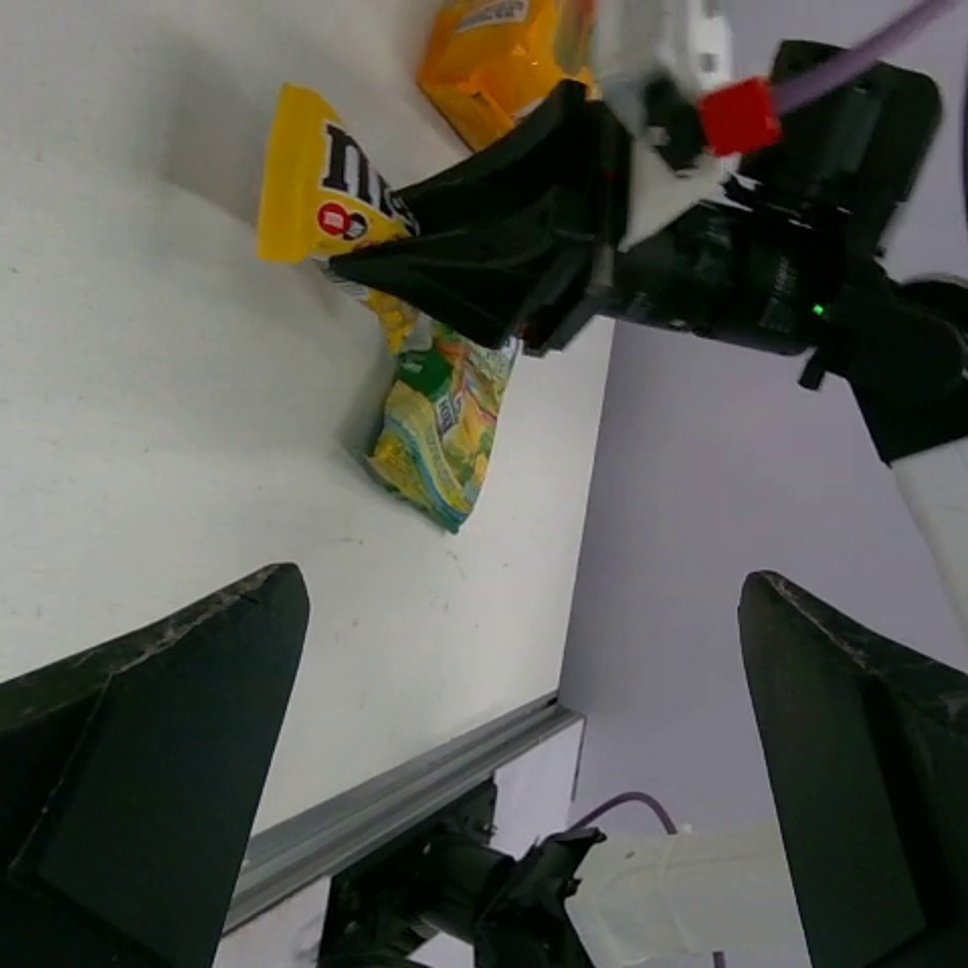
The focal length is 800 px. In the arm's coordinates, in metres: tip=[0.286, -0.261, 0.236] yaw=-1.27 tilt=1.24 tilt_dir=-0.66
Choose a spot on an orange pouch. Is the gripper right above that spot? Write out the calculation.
Orange pouch: pixel (492, 51)
Going straight down, the gripper lands: left of the image
Gap right in the image ≈ 0.283 m
Gap up in the image ≈ 0.152 m
Image right, in the arm's axes = (cos(yaw), sin(yaw)) = (cos(-1.27), sin(-1.27)) = (0.296, -0.955)
Image up, in the arm's axes = (-sin(yaw), cos(yaw)) = (0.955, 0.296)
Move = gap right * image right + gap up * image up = 0.283 * (0.296, -0.955) + 0.152 * (0.955, 0.296) = (0.229, -0.225) m
Goal = tip + move = (0.286, -0.261) + (0.229, -0.225) = (0.515, -0.486) m
Distance to move = sqrt(0.229^2 + (-0.225)^2) = 0.321 m
Lined up (within 0.02 m)? 0.321 >= 0.02, so no
